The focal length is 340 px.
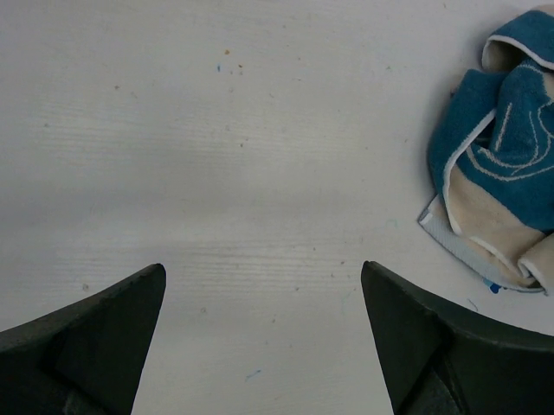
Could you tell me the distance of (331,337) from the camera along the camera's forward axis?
1.076ft

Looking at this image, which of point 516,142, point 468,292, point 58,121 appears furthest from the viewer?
point 468,292

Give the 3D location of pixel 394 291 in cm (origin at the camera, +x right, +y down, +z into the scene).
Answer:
(3.6, 2.6, 10.9)

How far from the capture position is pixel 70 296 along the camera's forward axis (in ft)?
0.829

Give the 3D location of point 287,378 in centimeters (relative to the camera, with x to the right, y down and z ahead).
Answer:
(0.5, 16.0, 31.9)

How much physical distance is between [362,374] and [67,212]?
1.013 feet

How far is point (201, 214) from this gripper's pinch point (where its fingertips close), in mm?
142

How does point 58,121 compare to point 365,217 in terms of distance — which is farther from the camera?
point 365,217

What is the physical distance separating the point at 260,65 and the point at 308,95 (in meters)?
0.047

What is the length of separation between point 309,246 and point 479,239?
19.4 centimetres

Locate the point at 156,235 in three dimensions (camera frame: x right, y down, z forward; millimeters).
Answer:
(-100, 20, 267)

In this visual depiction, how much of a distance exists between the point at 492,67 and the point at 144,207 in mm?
363

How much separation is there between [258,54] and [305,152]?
89 millimetres

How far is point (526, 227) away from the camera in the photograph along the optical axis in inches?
13.58

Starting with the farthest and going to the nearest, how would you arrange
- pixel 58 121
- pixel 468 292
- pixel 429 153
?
pixel 468 292 → pixel 429 153 → pixel 58 121

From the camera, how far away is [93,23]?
23.6 cm

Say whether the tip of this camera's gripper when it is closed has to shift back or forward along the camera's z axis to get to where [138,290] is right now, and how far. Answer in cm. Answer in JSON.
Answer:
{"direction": "back", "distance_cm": 3.0}

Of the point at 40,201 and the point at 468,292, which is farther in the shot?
the point at 468,292

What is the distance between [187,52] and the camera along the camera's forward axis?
25.7 cm

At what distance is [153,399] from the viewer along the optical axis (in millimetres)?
282

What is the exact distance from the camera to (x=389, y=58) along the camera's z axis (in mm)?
310

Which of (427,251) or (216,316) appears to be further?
(427,251)

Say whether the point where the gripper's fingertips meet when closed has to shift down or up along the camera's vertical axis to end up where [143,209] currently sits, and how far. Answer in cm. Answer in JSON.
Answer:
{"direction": "up", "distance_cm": 2.5}

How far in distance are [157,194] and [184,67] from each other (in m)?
0.101

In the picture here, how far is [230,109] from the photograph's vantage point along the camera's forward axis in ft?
0.893

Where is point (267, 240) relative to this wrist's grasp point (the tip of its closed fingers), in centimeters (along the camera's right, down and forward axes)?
(-0.5, 0.2, 14.7)

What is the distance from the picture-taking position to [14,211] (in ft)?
0.772
